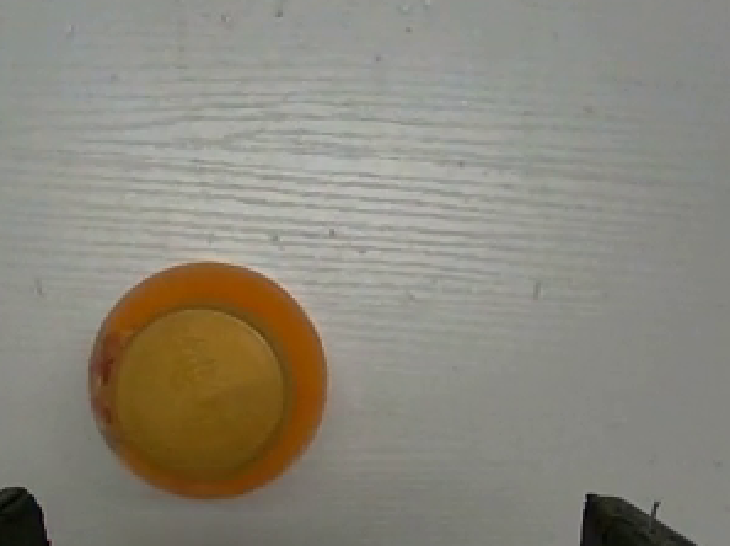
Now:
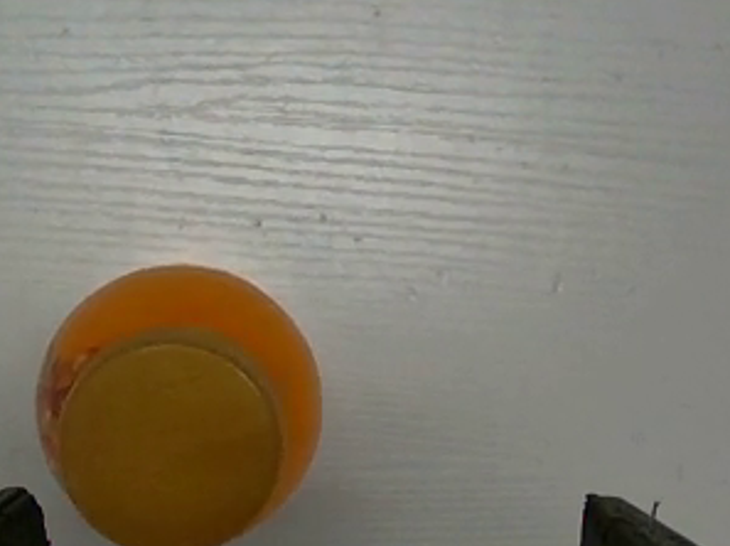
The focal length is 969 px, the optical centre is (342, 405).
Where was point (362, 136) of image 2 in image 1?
[366, 163]
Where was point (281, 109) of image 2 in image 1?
[296, 141]
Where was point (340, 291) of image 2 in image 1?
[348, 297]
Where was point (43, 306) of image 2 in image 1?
[90, 310]
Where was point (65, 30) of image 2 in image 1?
[112, 76]
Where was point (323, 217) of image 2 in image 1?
[332, 233]
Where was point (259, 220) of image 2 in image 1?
[277, 235]
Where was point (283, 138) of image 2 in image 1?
[298, 166]
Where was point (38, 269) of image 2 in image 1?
[86, 278]
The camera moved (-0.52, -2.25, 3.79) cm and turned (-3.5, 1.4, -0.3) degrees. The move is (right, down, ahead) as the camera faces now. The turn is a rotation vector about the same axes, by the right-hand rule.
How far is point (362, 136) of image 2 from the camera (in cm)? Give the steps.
Match in image 1: (366, 163)
Lens distortion: small
Without the rotation = (366, 163) rotated by (3.5, -1.4, 0.3) degrees = (344, 99)
Disparity in y = 99 - 136 = -37 px
Pixels from centre = 99 - 405 = -306 px
Depth = (focal length * move down - pixels from centre * move ahead) / disparity = (969 * (-2.25) - (-306) * 3.79) / (-37) = (-2180.25 - (-1159.74)) / (-37) = -1020.51 / (-37) = 27.6 cm
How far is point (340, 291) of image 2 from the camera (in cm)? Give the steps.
Match in image 1: (348, 297)
Lens distortion: small
Without the rotation = (348, 297) rotated by (3.5, -1.4, 0.3) degrees = (325, 237)
Disparity in y = 237 - 291 = -54 px
Pixels from centre = 237 - 405 = -168 px
Depth = (focal length * move down - pixels from centre * move ahead) / disparity = (969 * (-2.25) - (-168) * 3.79) / (-54) = (-2180.25 - (-636.72)) / (-54) = -1543.53 / (-54) = 28.6 cm
